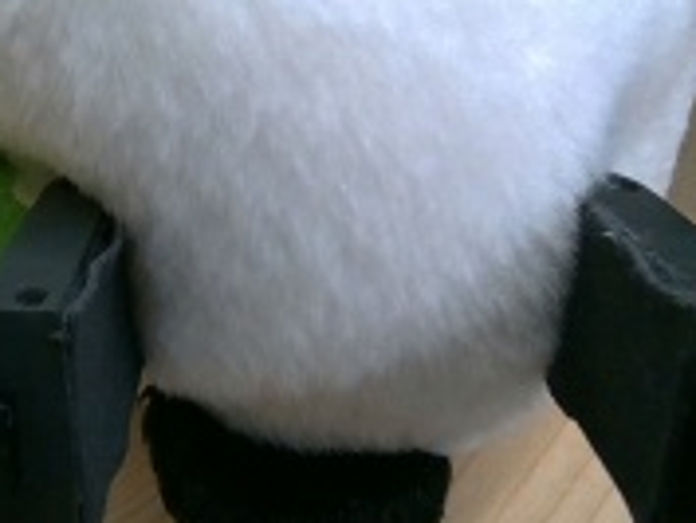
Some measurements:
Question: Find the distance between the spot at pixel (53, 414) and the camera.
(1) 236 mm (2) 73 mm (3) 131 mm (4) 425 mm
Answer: (2) 73 mm

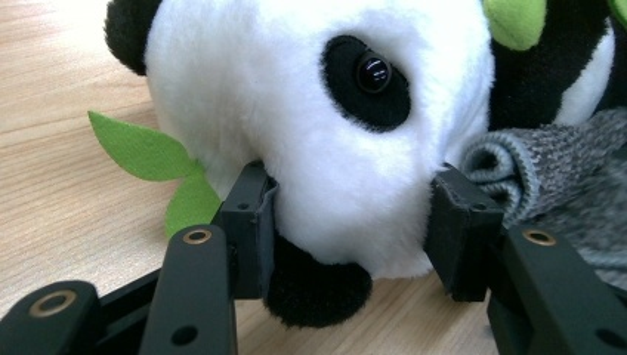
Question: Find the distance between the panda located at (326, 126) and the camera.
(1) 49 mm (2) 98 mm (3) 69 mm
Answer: (2) 98 mm

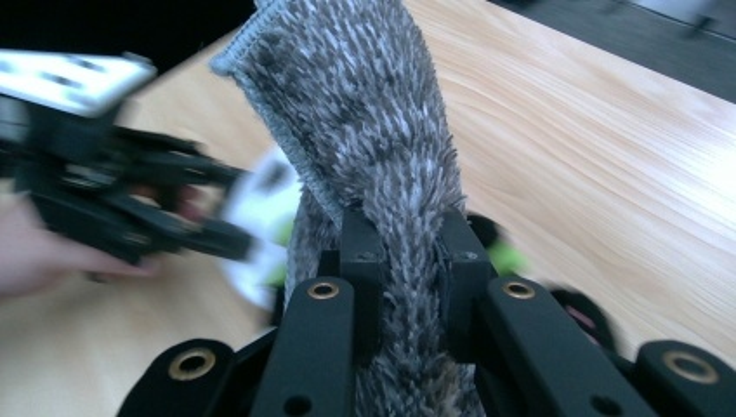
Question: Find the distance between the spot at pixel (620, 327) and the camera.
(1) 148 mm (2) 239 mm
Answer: (2) 239 mm

